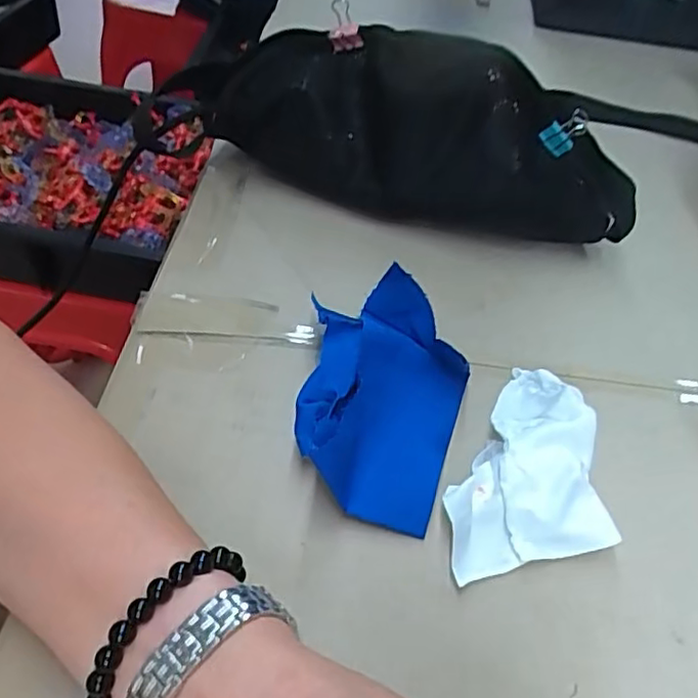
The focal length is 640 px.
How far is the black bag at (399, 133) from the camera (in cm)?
41.7
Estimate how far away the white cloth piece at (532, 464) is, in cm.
29.8
